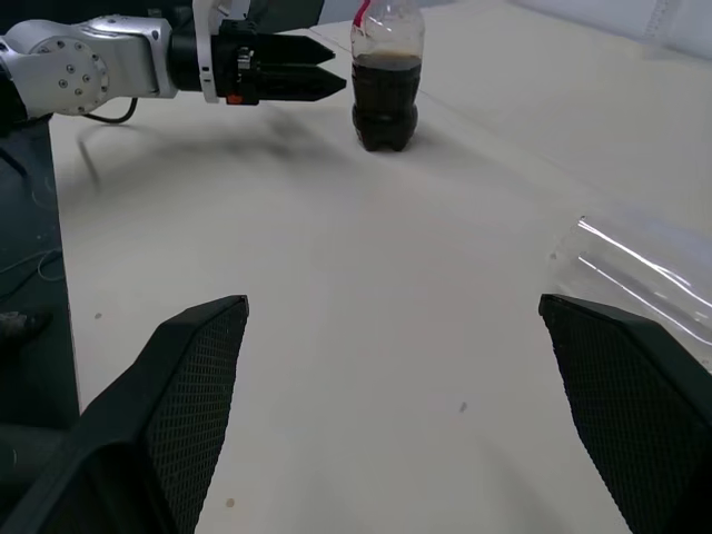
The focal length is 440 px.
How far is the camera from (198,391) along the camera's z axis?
0.237ft

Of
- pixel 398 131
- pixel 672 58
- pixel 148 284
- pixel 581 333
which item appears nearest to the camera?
pixel 581 333

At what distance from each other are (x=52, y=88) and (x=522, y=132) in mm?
395

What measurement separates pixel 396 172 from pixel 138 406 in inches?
13.07

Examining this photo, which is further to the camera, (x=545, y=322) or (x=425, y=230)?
(x=425, y=230)

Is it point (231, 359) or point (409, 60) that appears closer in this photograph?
point (231, 359)

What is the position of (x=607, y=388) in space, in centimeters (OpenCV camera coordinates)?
(4.5, 2.1, 7.7)

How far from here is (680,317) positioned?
0.243 m

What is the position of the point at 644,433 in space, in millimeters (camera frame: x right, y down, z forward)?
(46, 26, 67)

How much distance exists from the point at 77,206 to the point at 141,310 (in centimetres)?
13.9

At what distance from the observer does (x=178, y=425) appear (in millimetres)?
65

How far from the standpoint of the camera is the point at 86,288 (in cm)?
28.1

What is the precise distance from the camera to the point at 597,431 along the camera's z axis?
0.261ft

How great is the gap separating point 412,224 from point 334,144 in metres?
0.137

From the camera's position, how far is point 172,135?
427 millimetres

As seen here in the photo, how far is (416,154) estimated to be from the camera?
1.286ft

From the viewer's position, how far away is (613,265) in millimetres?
274

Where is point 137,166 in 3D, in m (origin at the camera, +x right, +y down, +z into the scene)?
(-0.190, -0.090, 0.385)

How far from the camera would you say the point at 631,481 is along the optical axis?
0.070 metres

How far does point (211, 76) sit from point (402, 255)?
20.9cm

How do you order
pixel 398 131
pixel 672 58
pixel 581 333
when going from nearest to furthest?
pixel 581 333 → pixel 398 131 → pixel 672 58

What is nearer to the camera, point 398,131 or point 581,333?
point 581,333

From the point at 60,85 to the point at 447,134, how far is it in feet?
1.062
